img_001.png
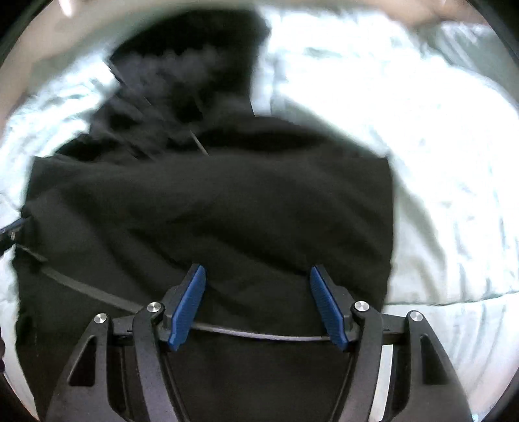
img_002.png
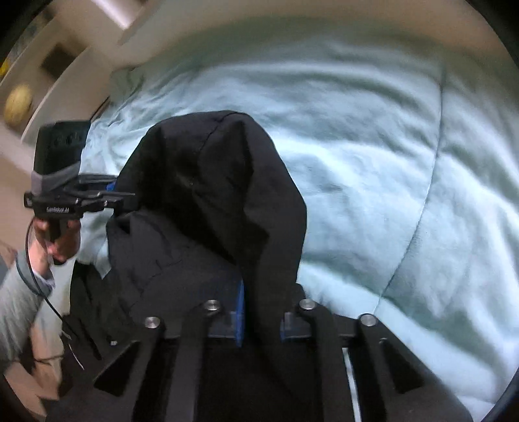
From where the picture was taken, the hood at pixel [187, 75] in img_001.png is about 203mm away.
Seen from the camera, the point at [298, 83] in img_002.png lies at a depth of 168mm.
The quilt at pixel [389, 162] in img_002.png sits 119mm from the camera.
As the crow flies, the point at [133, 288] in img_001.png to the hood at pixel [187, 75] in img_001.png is 252mm.
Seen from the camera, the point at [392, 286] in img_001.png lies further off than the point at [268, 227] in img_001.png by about 46mm.
